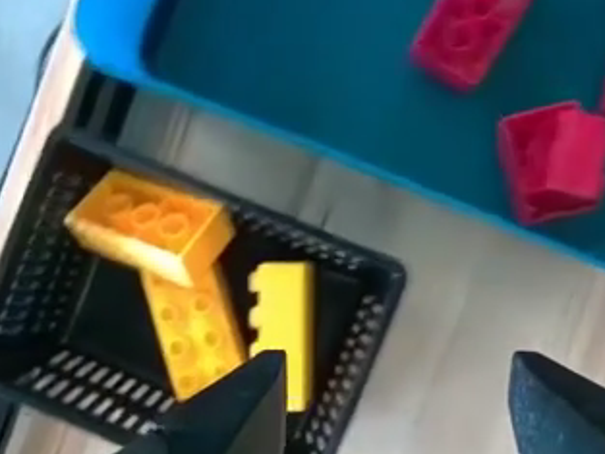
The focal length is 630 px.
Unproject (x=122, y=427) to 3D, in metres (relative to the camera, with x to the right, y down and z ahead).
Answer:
(-0.074, 0.084, 0.261)

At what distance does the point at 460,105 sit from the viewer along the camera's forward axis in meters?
0.299

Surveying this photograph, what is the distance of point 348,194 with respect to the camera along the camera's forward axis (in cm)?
30.4

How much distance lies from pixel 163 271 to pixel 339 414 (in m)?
0.095

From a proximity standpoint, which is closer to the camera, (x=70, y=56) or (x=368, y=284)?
(x=368, y=284)

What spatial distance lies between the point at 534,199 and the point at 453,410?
108mm

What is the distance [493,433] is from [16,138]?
1153mm

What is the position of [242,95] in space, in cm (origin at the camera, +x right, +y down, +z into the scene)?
(-2.8, -6.2, 30.8)

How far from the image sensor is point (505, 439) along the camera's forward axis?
0.954ft

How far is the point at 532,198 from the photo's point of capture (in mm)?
266

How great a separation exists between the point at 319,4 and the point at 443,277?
0.469ft

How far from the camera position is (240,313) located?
0.301 meters

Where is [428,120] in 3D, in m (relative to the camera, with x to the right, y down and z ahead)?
(0.061, -0.050, 0.300)

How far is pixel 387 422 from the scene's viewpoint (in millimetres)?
297

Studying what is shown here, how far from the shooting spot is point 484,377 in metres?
0.293

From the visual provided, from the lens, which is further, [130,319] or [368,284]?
[130,319]

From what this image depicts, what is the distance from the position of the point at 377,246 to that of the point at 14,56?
1138mm

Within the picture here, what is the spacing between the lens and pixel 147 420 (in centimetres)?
27.3

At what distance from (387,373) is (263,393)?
0.222 m

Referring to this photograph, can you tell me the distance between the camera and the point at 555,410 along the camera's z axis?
3.22 inches
